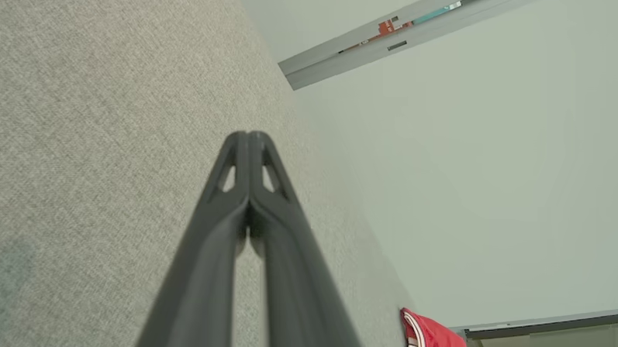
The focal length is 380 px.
how much further back is the point at <342, 245> compared to the point at <115, 280>
Measure in centimetres. Answer in JSON. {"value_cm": 27.4}
From the viewpoint of this shot, is the point at <477, 56> under 50 centimeters away? Answer in JSON. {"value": false}
For this photo, is the point at <228, 242> or the point at <24, 2> closer to the camera? Answer in JSON. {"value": "point at <228, 242>"}
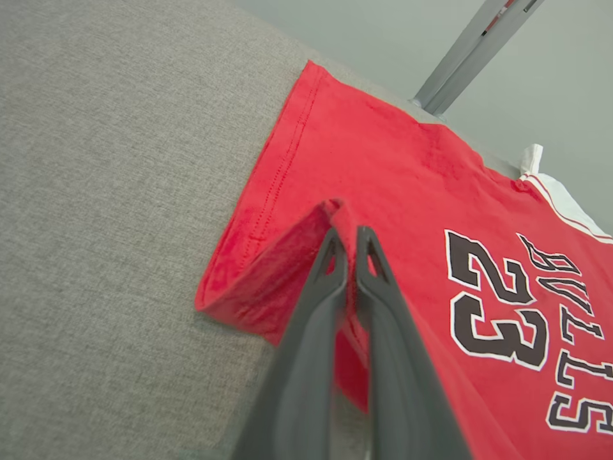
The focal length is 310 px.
how much further back is the point at <566, 104> compared to the point at <321, 92>
Measure in centimetres. Answer in JSON. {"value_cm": 28.2}
From the viewpoint of this shot, is the point at <83, 151> under 9 centimeters away? Answer in JSON. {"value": false}
For this photo, is the point at <161, 140> or the point at <26, 380> closer to the camera? Answer in JSON. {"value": "point at <26, 380>"}
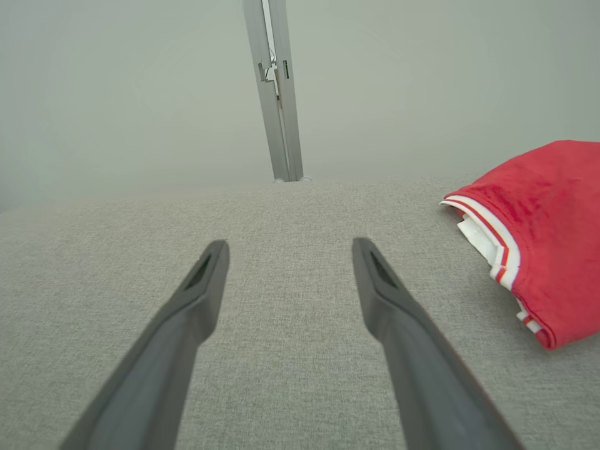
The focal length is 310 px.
how much further back is the point at <184, 127> compared to the point at <379, 412>
Measure in centimetres. Answer in JSON. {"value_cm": 54.8}
From the viewpoint of this shot, is the point at <270, 361> under 10 centimeters away? Answer in JSON. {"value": false}
For this photo, is the point at <585, 179> or the point at <210, 433> closer to the camera? Answer in JSON. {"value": "point at <210, 433>"}
